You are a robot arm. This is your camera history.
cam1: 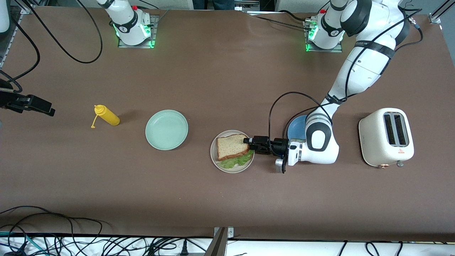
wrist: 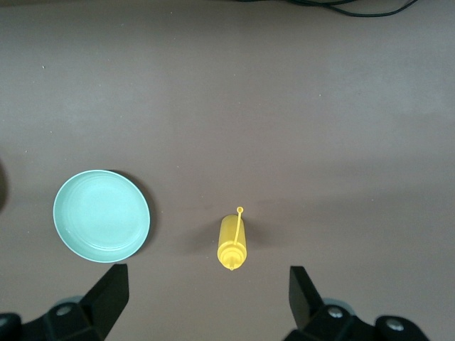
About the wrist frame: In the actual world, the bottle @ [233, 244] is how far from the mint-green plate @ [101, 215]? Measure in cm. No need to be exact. 31 cm
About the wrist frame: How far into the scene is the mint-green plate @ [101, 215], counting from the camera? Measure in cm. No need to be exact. 58 cm
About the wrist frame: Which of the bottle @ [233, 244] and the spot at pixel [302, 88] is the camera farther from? The spot at pixel [302, 88]
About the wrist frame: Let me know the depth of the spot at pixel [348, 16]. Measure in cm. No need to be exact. 51 cm
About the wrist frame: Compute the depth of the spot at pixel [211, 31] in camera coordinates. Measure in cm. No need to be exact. 52 cm
